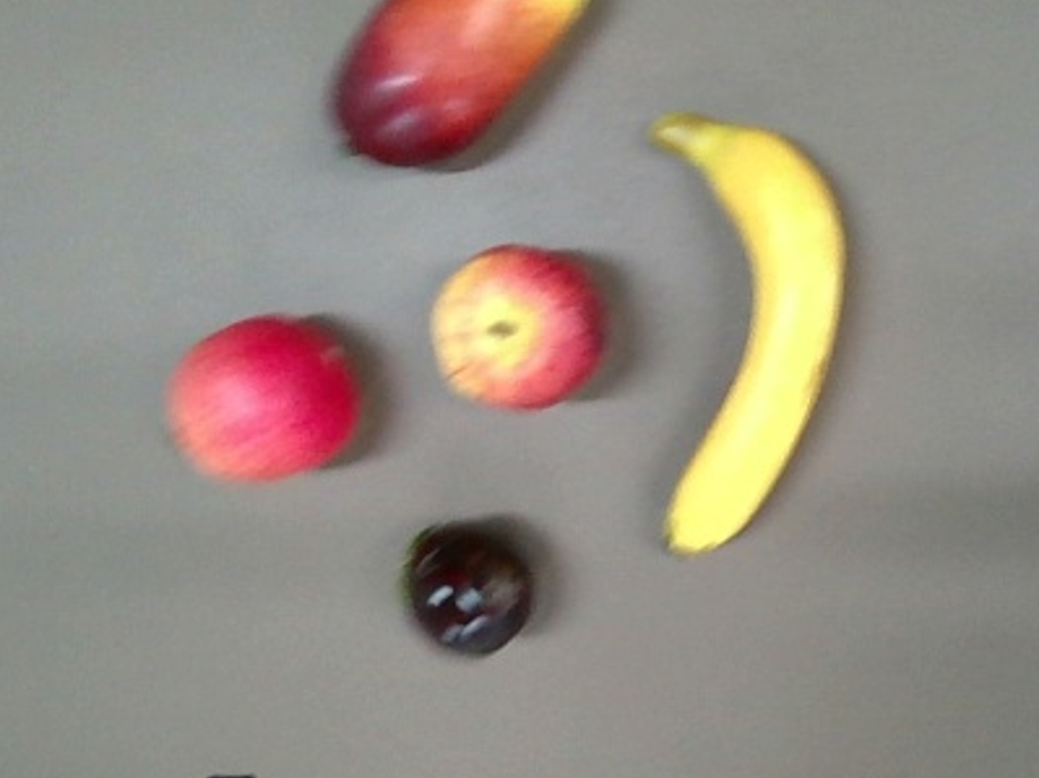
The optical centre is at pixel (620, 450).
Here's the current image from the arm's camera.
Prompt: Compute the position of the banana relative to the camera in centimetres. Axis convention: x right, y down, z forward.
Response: (6.1, -10.5, 40.9)

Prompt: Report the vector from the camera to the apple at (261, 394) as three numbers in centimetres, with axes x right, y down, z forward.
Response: (-15.3, -2.4, 42.9)

